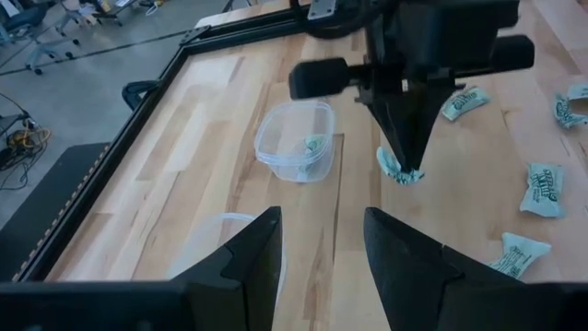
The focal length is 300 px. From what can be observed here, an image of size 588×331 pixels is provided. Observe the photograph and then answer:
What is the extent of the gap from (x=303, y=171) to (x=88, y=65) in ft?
12.207

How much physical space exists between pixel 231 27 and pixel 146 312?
69.8cm

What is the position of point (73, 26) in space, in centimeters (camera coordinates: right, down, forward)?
(-297.3, -187.6, 403.0)

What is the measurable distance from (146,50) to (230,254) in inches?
137.20

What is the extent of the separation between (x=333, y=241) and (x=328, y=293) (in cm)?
5.0

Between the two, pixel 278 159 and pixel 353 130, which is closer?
pixel 278 159

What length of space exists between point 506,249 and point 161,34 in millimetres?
3511

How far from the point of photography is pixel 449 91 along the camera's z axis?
22.5 cm

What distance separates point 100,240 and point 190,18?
130.18 inches

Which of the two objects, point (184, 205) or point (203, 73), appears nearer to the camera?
point (184, 205)

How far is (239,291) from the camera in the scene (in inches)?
2.16

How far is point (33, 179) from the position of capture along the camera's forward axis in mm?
2121

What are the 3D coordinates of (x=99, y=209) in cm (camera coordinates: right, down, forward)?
(-27.4, 6.2, 41.8)

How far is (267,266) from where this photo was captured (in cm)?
7.7

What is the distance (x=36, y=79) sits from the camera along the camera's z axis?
10.707 feet

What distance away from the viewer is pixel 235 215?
344 millimetres

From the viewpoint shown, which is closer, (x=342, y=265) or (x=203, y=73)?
(x=342, y=265)

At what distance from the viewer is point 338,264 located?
27.3cm

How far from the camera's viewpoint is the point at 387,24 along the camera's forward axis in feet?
0.707

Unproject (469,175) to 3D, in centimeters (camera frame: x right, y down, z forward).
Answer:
(17.3, 1.0, 29.0)

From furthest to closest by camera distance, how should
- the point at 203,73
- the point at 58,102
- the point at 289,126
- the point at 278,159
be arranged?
the point at 58,102 > the point at 203,73 > the point at 289,126 > the point at 278,159

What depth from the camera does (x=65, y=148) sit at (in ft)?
7.558

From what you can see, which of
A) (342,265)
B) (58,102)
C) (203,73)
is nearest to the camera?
(342,265)
